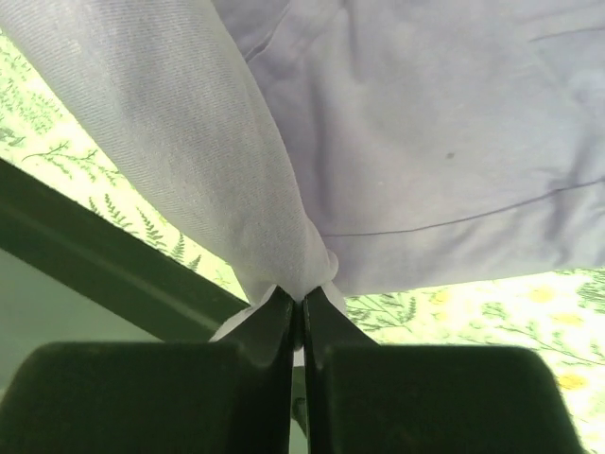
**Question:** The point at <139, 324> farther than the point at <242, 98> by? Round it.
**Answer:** 0.29 metres

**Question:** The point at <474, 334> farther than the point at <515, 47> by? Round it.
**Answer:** 0.10 metres

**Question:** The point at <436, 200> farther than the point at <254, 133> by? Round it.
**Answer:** 0.13 metres

